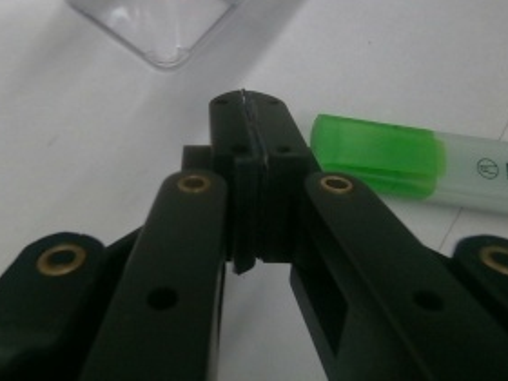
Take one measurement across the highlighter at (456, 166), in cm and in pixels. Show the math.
Physical span ≈ 2.3 cm
Endpoints: (451, 204), (462, 136)
Apparent span = √((462 − 451)² + (204 − 136)²) = 69 px
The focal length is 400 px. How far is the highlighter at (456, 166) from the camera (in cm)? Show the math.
Distance = focal length × physical span ÷ apparent span = 400 × 2.3 ÷ 69 = 13.3 cm
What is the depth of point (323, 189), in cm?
8.0
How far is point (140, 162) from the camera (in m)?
0.139
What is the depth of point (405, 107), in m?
0.148
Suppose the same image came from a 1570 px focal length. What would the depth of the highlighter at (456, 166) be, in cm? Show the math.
Distance = focal length × physical span ÷ apparent span = 1570 × 2.3 ÷ 69 = 52.3 cm
